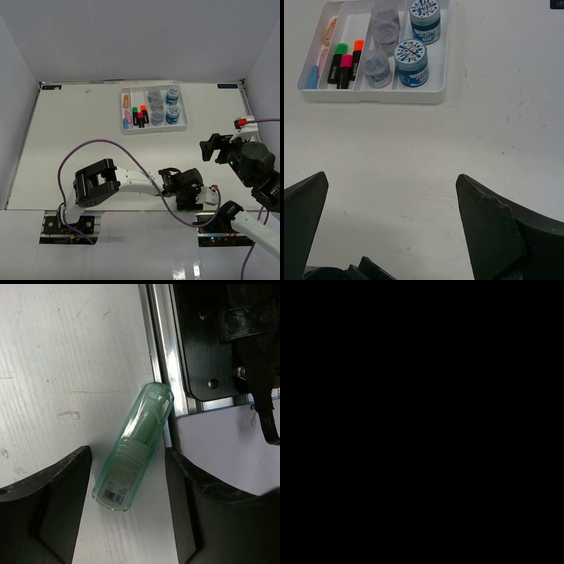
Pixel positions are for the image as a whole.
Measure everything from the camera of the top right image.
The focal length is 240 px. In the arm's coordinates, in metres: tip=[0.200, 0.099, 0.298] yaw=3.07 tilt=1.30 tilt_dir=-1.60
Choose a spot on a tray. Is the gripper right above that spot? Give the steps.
Tray: pixel (388, 98)
Spot straight below the gripper: (427, 228)
Offset right in the picture ≈ -0.066 m
Offset up in the picture ≈ 0.252 m
Picture right, in the arm's axes = (cos(yaw), sin(yaw)) = (cos(3.07), sin(3.07)) = (-0.997, 0.072)
Picture up, in the arm's axes = (-sin(yaw), cos(yaw)) = (-0.072, -0.997)
Move = offset right × picture right + offset up × picture up = -0.066 × (-0.997, 0.072) + 0.252 × (-0.072, -0.997) = (0.048, -0.256) m
Goal = tip + move = (0.200, 0.099) + (0.048, -0.256) = (0.248, -0.157) m
Length of the move = √(0.048² + (-0.256)²) = 0.260 m
Lined up (within 0.02 m)? 0.260 ≥ 0.02, so no
